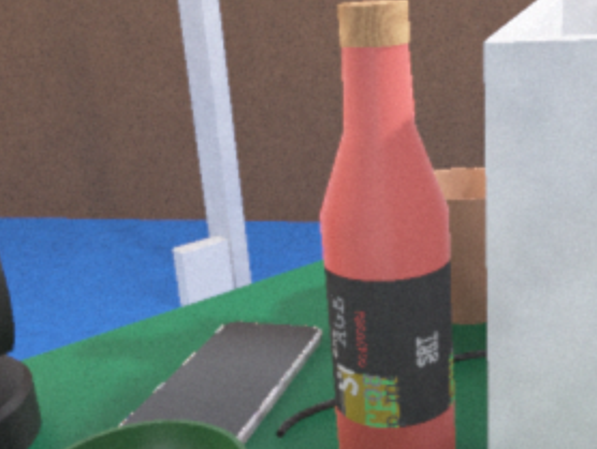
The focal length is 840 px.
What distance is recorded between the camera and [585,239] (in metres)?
0.296

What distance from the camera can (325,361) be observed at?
55.3 centimetres

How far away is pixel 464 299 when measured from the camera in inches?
22.83

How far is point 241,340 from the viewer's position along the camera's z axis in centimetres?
57.8

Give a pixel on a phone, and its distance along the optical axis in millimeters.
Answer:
(233,377), 527 millimeters

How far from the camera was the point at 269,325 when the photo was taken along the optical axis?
23.55 inches

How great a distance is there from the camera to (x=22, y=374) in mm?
498

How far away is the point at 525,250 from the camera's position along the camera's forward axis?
30.4cm

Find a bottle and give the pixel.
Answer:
[387, 271]
